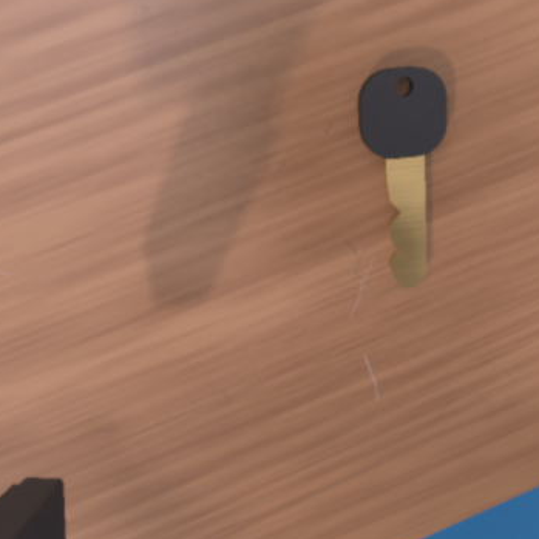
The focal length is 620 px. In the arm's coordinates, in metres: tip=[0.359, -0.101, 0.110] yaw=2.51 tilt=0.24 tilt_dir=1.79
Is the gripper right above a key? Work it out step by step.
Key: at (403, 155)
Going straight down, the gripper lands at: (287, 413)
Offset right in the picture ≈ 0.022 m
Offset up in the picture ≈ 0.061 m
Picture right, in the arm's axes = (cos(yaw), sin(yaw)) = (cos(2.51), sin(2.51)) = (-0.807, 0.590)
Picture up, in the arm's axes = (-sin(yaw), cos(yaw)) = (-0.590, -0.807)
Move = offset right · picture right + offset up · picture up = 0.022 · (-0.807, 0.590) + 0.061 · (-0.590, -0.807) = (-0.054, -0.036) m
Target = tip + move = (0.359, -0.101) + (-0.054, -0.036) = (0.305, -0.137) m
Length of the move = √((-0.054)² + (-0.036)²) = 0.065 m
Lined up (within 0.02 m)? 0.065 ≥ 0.02, so no
